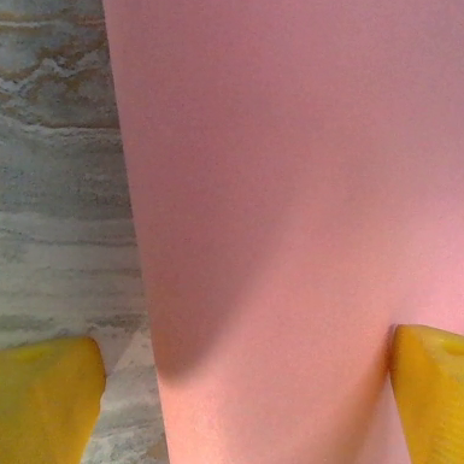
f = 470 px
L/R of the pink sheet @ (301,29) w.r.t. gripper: Right
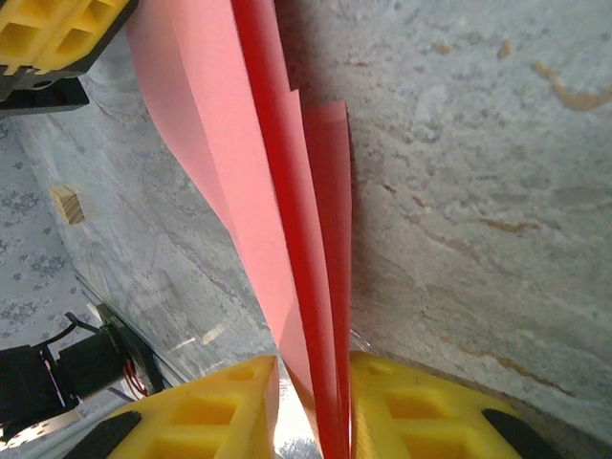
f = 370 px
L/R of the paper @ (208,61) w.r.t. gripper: Left
